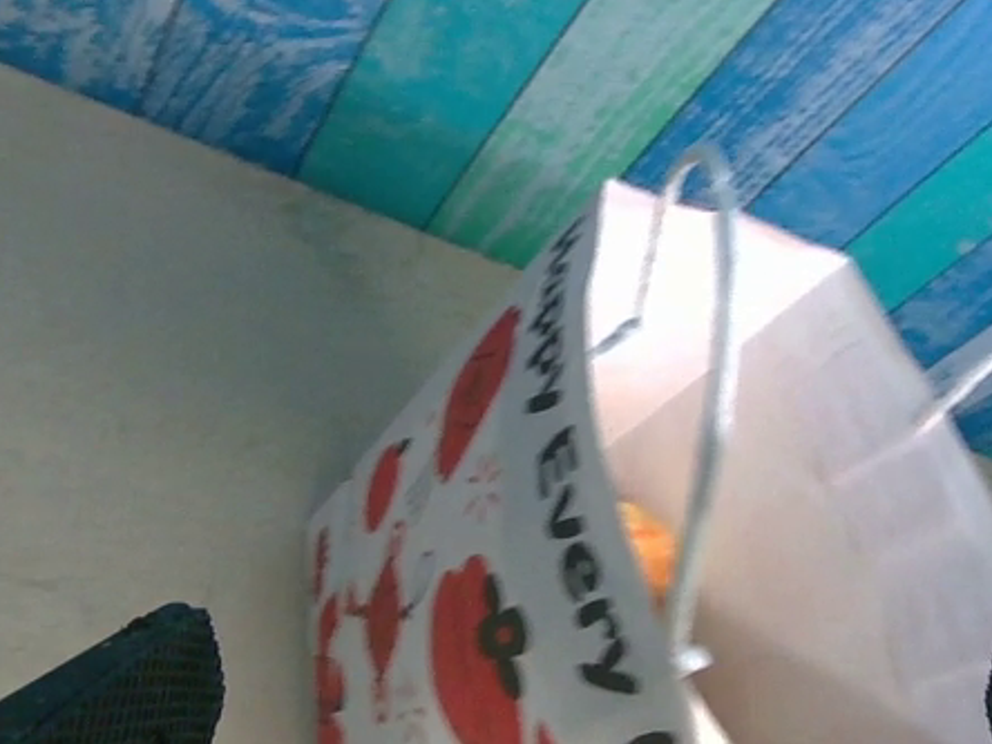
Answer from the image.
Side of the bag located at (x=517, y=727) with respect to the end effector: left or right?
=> Left
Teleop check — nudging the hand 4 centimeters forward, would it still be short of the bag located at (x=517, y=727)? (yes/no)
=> Yes
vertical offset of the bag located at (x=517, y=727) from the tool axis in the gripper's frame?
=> 11.4 centimeters down
